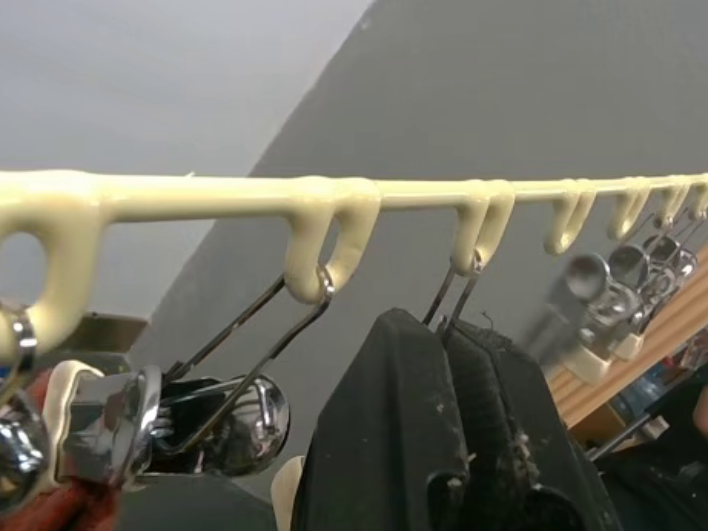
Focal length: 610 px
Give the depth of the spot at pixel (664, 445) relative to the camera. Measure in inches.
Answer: 40.0
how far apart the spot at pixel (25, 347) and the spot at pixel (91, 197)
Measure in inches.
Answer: 0.8
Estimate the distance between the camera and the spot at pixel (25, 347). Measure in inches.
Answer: 2.9
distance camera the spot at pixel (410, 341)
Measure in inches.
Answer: 3.2
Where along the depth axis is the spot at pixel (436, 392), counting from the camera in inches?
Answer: 2.8
